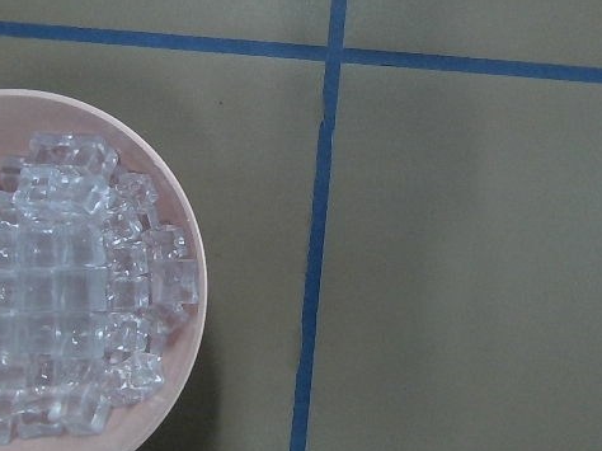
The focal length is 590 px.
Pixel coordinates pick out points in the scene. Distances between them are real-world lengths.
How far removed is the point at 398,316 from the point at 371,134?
0.395ft

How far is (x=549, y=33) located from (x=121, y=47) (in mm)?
285

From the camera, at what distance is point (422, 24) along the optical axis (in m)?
0.391

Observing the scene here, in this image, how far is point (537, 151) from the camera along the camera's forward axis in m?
0.386

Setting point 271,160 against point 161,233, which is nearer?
point 161,233

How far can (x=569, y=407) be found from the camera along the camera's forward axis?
14.81 inches

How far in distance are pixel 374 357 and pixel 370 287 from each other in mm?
45

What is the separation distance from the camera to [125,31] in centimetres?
39.2

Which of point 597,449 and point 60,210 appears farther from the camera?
point 597,449

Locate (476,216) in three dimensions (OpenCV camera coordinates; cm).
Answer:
(11.4, -0.6, 38.4)

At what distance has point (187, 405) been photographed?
37.6cm

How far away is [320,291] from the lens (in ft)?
1.250

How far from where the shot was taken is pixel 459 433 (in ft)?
1.231

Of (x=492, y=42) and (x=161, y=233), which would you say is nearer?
(x=161, y=233)

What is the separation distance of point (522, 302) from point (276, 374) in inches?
6.47

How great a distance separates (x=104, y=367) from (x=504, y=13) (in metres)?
0.335

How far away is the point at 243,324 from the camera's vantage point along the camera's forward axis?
0.379 meters

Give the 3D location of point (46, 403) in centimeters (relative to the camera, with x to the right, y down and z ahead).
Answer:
(-14.1, 9.9, 32.3)

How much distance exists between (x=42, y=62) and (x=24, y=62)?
0.040 feet

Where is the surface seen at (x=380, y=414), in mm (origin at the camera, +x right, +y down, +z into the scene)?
(50, 120, 376)

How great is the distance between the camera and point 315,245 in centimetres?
38.3
